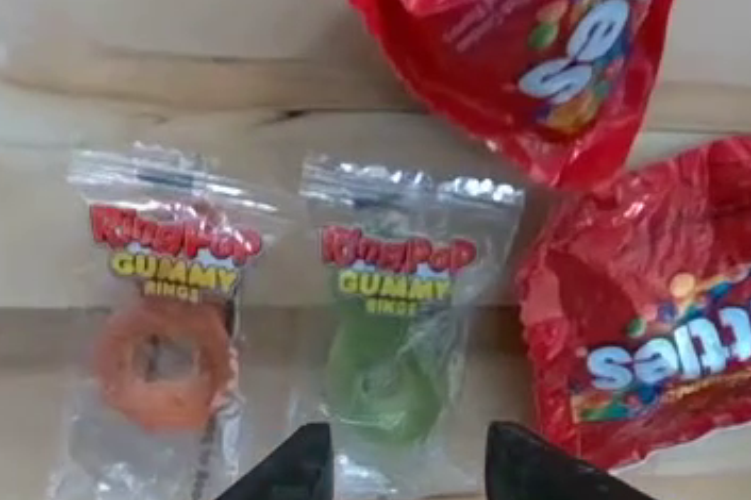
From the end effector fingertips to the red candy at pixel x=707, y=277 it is 7.2 cm.
